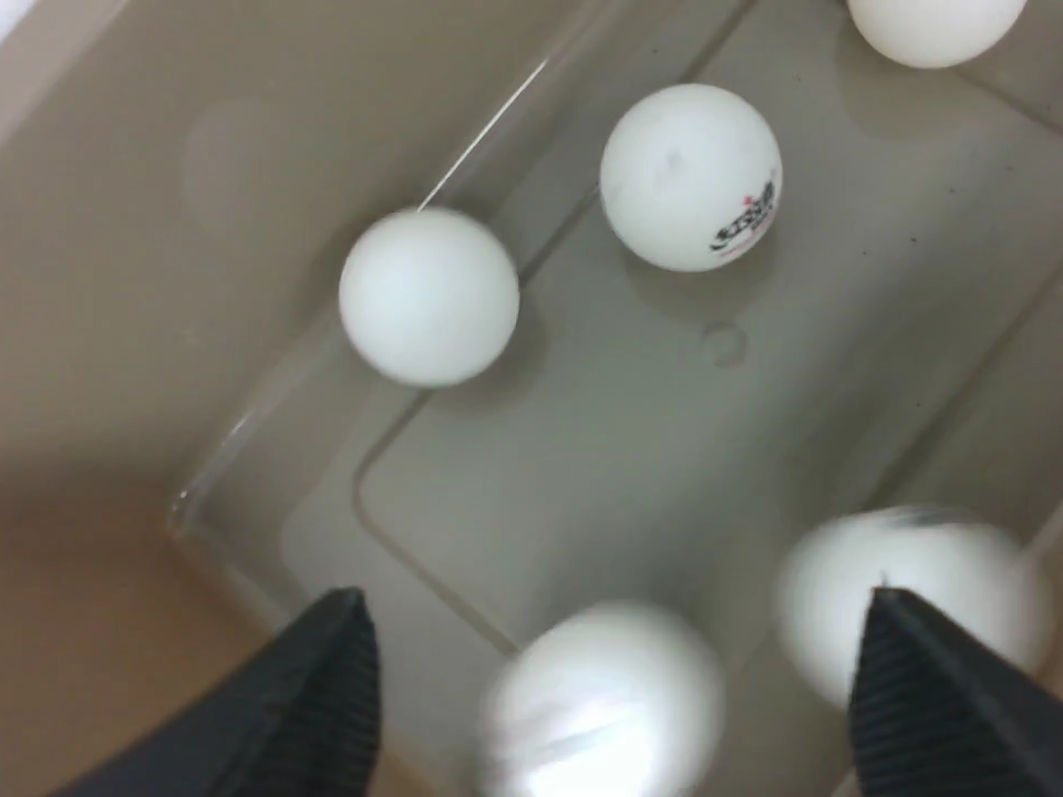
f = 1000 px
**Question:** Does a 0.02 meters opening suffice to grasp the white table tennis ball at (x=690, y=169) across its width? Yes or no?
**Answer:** no

